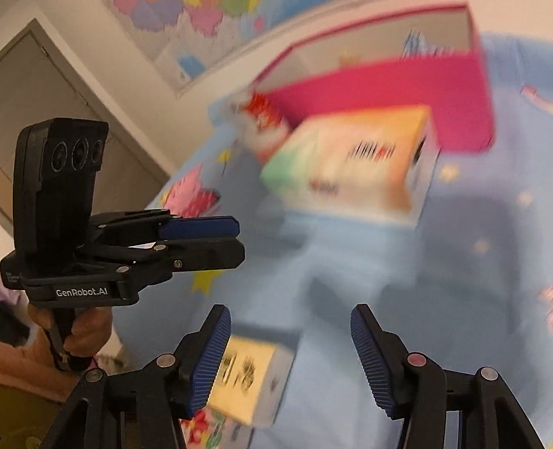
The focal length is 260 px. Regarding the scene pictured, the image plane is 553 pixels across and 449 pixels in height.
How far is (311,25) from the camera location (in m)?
0.339

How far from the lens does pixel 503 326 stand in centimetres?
9.0

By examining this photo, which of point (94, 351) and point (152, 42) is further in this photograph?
point (152, 42)

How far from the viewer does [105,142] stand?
0.548ft

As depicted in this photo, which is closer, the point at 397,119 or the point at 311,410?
the point at 311,410

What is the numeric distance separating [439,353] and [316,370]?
7.4 cm

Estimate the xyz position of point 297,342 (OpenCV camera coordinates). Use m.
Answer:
(0.014, 0.078, 0.159)

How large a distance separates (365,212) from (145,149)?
152.8 cm

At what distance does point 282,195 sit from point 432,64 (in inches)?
6.50

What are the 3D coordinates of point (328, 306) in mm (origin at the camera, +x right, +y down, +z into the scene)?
(34, 54, 164)

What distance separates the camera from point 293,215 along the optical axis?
0.807 ft

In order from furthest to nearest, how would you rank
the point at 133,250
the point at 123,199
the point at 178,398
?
the point at 123,199 → the point at 133,250 → the point at 178,398

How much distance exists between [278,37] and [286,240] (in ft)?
1.320

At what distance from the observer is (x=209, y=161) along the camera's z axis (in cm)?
49.5

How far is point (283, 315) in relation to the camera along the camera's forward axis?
7.09 inches

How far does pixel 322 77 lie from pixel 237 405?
0.820ft

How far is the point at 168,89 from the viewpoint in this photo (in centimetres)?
77.4

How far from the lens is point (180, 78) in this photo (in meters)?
0.684

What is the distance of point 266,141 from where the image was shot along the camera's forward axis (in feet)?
0.764

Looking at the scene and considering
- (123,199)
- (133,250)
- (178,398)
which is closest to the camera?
(178,398)

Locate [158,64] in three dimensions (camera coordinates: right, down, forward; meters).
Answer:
(-0.391, -0.527, 0.673)

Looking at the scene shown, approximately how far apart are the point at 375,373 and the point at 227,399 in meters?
0.101
